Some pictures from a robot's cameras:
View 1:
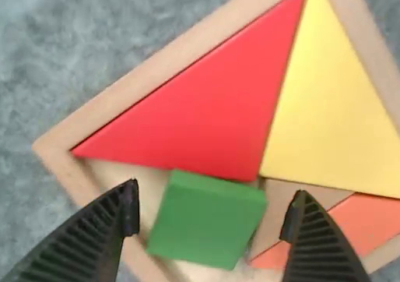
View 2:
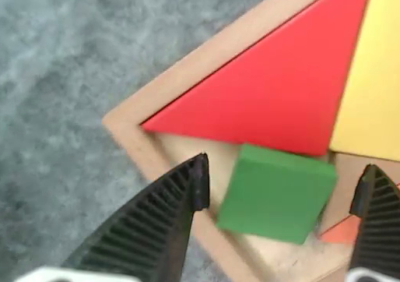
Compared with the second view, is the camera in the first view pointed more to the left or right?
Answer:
Right.
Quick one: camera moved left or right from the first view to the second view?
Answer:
Left.
